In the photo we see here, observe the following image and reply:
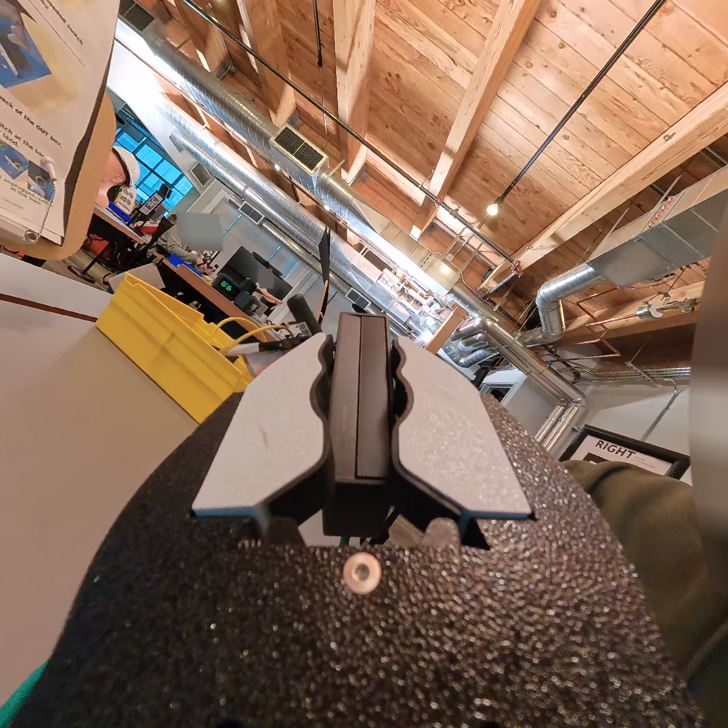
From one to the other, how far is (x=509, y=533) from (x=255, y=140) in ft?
16.87

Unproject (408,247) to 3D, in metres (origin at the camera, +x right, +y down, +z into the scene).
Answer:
(0.572, -1.497, 3.921)

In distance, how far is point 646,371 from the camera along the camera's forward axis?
2.99 meters

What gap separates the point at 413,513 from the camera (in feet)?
0.24

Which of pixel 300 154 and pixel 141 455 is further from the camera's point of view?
pixel 300 154

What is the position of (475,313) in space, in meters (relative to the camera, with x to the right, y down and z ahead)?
(1.468, -0.673, 4.028)

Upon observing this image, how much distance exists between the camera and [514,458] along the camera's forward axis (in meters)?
0.07

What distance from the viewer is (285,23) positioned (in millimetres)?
3253

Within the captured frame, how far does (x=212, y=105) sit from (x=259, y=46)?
1.13 meters

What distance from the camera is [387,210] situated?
4.51 meters

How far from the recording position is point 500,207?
132.95 inches

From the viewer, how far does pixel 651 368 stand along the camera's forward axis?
2.96 m

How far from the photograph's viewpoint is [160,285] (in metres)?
3.19

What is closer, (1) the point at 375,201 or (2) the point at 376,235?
(2) the point at 376,235

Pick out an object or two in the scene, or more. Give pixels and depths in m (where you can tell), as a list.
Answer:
- yellow bin (165,347): 0.483 m
- yellow cord (259,330)
- flat black switch (358,413): 0.105 m

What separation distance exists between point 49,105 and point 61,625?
0.48 m

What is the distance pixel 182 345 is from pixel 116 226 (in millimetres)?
1907

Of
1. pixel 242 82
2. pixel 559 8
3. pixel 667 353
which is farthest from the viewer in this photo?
pixel 242 82
